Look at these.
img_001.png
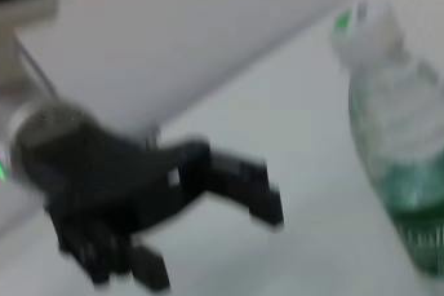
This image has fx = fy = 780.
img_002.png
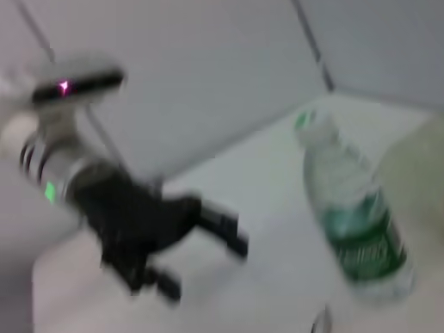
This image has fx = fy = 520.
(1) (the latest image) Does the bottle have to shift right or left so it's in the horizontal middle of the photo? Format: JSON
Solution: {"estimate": "left"}
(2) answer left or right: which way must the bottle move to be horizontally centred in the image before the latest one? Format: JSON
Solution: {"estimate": "left"}
